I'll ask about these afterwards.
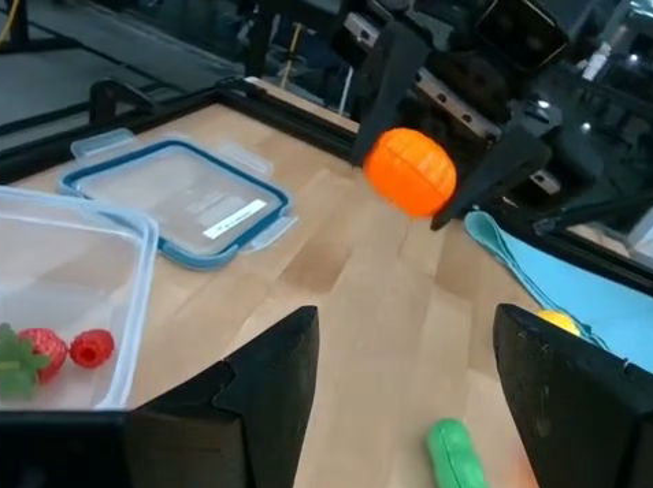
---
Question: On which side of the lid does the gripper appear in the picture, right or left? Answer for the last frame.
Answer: right

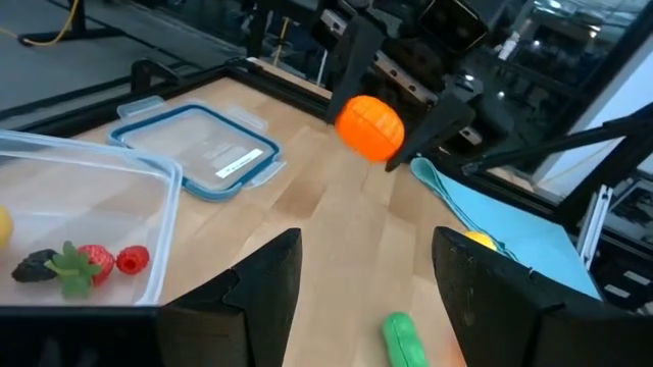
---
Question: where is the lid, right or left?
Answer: left

